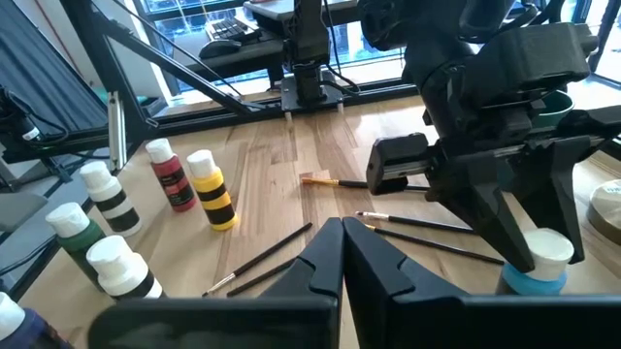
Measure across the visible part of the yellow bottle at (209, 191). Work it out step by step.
Actual size ≈ 3.1 cm
Edge pixels: (198, 195), (224, 186)
Size in the image = sqrt((224 - 198)^2 + (195 - 186)^2) = 28 px
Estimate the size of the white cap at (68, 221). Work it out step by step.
Actual size ≈ 3.1 cm
Edge pixels: (58, 206), (77, 233)
Size in the image = sqrt((77 - 58)^2 + (233 - 206)^2) = 33 px
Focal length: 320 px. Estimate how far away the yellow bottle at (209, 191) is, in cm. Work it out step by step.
Distance from the camera = focal length * actual size / size in the image = 320 * 3.1 / 28 = 35.4 cm
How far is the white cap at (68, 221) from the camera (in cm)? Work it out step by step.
Distance from the camera = focal length * actual size / size in the image = 320 * 3.1 / 33 = 30.1 cm
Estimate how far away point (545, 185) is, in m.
0.21
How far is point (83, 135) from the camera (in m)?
0.68
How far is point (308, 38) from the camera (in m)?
0.56
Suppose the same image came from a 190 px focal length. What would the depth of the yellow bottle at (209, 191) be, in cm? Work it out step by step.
Distance from the camera = focal length * actual size / size in the image = 190 * 3.1 / 28 = 21.0 cm
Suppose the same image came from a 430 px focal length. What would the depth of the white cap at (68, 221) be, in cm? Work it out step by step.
Distance from the camera = focal length * actual size / size in the image = 430 * 3.1 / 33 = 40.4 cm
